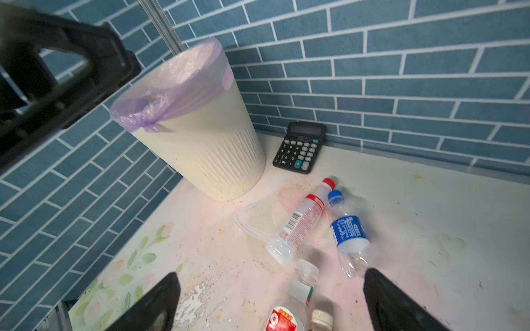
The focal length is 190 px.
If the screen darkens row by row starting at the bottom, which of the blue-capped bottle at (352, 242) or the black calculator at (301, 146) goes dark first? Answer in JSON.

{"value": "the blue-capped bottle"}

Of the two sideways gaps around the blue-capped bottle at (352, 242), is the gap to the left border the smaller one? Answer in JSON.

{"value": "no"}

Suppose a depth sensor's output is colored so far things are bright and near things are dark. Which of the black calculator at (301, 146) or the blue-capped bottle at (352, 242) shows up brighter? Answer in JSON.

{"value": "the black calculator"}

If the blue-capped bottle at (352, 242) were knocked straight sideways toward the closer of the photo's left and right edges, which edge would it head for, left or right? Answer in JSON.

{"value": "right"}

